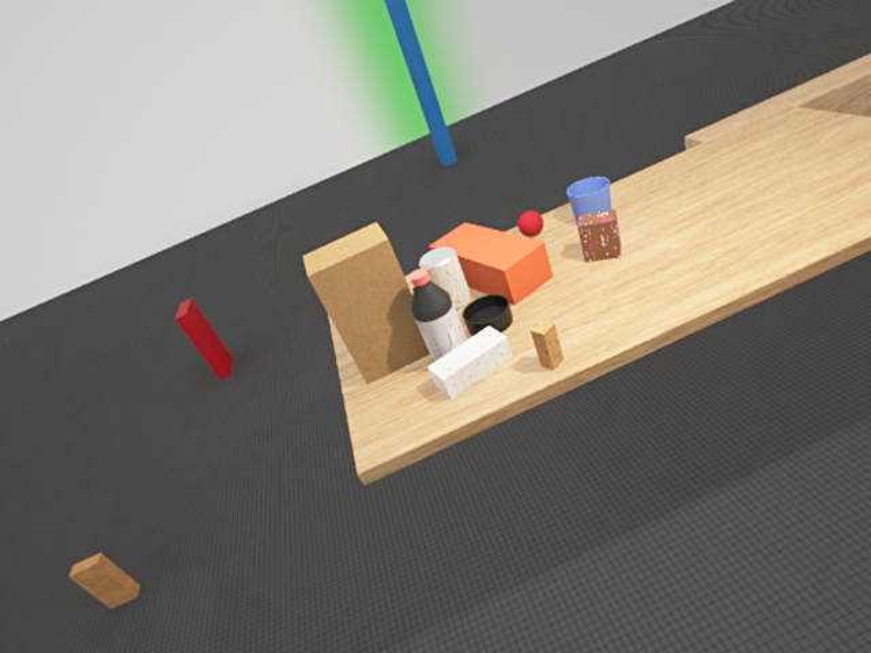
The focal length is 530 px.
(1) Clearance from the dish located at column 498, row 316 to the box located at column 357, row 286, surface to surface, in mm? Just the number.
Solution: 68
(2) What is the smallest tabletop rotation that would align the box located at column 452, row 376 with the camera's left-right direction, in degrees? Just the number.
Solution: 31
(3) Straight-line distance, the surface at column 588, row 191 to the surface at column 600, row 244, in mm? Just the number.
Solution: 223
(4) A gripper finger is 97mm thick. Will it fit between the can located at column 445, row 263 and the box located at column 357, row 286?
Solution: No.
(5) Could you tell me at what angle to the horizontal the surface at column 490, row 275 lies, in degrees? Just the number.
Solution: 90
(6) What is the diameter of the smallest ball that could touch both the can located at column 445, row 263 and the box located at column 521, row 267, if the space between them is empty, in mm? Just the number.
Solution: 14
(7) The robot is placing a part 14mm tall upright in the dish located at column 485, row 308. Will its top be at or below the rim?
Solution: Yes.
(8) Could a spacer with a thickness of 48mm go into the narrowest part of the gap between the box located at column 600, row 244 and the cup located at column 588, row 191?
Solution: Yes.
